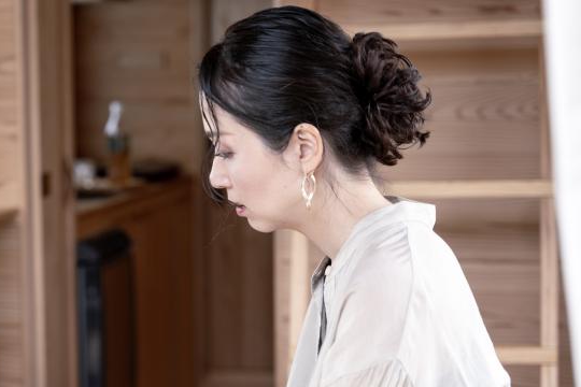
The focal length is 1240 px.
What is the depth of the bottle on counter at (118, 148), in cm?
495.3
